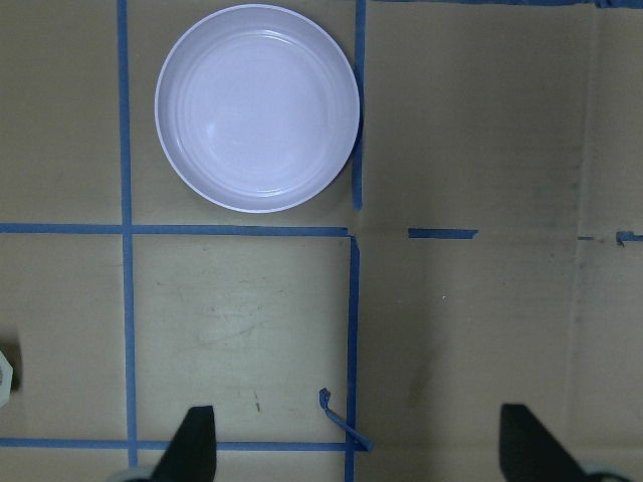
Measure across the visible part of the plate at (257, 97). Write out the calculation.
Actual size: about 20.0 cm
Edge pixels: (155, 108), (359, 108)
Size in pixels = 359 - 155 = 204 px
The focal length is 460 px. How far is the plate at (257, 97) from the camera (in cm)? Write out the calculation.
Depth = focal length * actual size / size in pixels = 460 * 20.0 / 204 = 45.1 cm
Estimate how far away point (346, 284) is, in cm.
49.9
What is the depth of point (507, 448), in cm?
14.0
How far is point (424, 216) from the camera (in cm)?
49.3
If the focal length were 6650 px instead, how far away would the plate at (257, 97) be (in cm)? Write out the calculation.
Depth = focal length * actual size / size in pixels = 6650 * 20.0 / 204 = 652.0 cm
